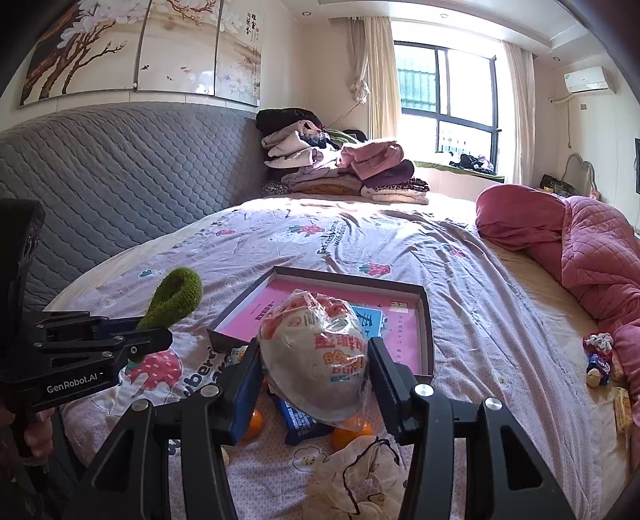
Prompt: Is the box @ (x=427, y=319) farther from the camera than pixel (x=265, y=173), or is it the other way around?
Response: pixel (x=265, y=173)

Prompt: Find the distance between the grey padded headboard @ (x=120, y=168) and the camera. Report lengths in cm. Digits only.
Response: 57.2

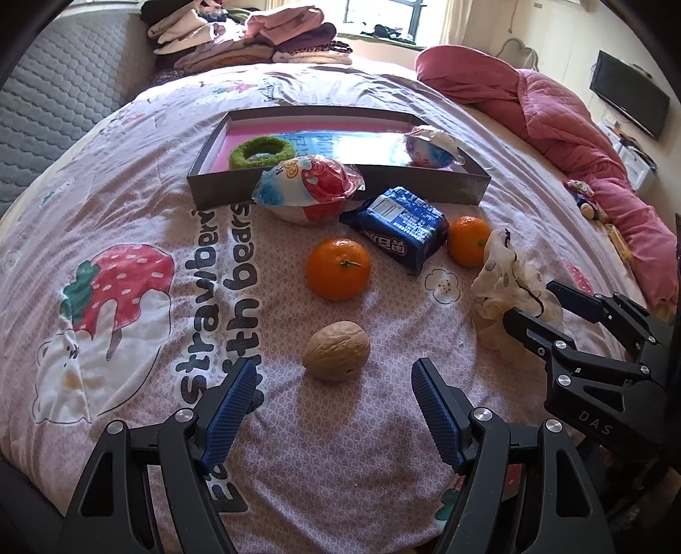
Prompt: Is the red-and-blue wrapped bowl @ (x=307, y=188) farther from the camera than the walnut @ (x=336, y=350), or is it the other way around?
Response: red-and-blue wrapped bowl

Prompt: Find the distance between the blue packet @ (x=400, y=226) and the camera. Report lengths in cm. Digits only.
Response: 17.5

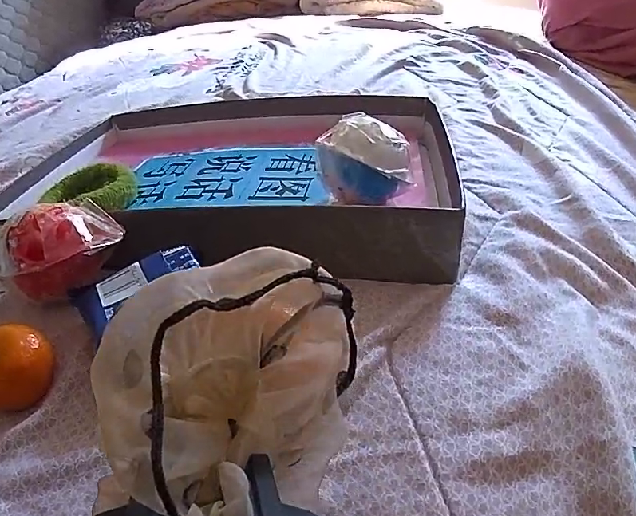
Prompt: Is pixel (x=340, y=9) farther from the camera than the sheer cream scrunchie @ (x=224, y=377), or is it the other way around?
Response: pixel (x=340, y=9)

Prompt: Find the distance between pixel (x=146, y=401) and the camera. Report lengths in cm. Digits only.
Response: 9.0

